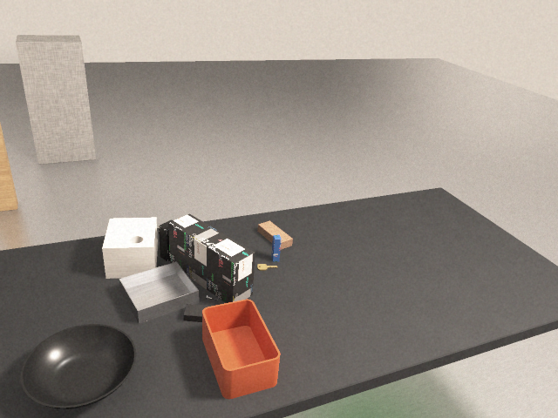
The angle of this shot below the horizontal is 29 deg.
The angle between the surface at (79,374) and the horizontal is 0 deg.
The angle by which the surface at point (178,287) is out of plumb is 90 deg.
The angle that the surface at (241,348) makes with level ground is 0 deg.
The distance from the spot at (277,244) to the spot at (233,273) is 0.180 m.
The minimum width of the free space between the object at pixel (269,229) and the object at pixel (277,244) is 0.028 m.
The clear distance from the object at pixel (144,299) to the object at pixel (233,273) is 0.009 m.
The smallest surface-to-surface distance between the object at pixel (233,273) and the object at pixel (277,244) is 0.112 m.
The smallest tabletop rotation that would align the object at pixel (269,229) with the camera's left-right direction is 53 deg.
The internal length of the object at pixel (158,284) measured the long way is 0.114 m.
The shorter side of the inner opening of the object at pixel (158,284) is 0.100 m.
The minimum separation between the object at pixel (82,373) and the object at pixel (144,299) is 0.056 m.
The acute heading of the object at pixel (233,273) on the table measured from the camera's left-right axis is 41 deg.
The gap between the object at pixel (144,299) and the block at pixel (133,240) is 0.012 m.
